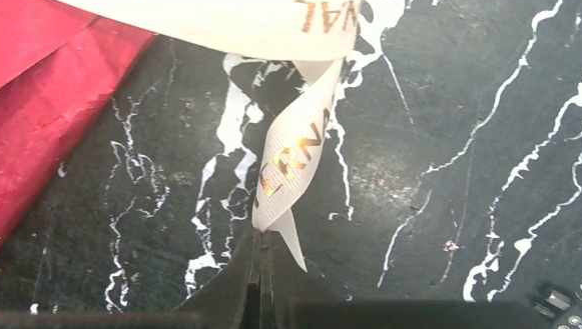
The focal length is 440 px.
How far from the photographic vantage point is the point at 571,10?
6.65 inches

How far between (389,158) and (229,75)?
0.08 meters

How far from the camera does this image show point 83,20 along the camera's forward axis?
5.79 inches

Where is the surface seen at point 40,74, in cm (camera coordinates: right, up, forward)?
(-8.9, 3.2, 15.0)

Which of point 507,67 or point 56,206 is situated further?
point 56,206

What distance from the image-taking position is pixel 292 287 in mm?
90

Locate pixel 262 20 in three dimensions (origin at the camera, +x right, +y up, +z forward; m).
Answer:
(-0.009, 0.047, 0.144)

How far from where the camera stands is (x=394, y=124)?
7.26 inches

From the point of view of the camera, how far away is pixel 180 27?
144 millimetres

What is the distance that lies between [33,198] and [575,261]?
244 millimetres

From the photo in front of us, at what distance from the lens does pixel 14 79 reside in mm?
150

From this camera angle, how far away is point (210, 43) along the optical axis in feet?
0.48

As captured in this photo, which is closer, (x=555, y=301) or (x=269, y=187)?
(x=269, y=187)

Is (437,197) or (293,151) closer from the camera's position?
(293,151)

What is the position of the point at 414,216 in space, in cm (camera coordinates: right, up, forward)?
(5.5, -2.4, 19.8)

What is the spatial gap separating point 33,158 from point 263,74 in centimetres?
9.7

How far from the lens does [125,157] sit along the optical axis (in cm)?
19.3

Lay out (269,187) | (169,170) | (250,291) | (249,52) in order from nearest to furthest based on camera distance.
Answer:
(250,291) < (249,52) < (269,187) < (169,170)

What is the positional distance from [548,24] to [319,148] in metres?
0.10

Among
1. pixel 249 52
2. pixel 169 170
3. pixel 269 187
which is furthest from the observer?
pixel 169 170

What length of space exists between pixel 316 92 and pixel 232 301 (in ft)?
0.31

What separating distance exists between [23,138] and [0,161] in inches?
0.57

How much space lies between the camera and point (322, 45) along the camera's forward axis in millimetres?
146
